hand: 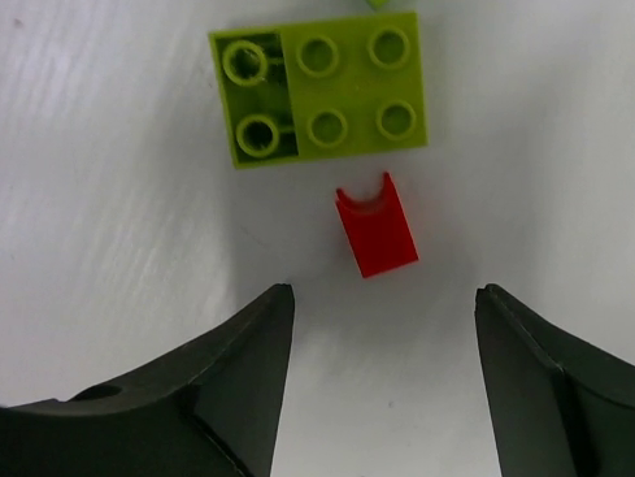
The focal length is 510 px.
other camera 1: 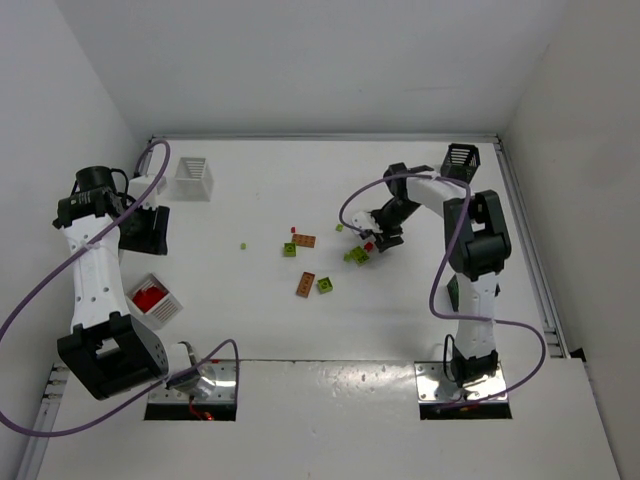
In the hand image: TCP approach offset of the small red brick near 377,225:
0.6 centimeters
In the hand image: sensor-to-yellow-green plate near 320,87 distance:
11.6 centimeters
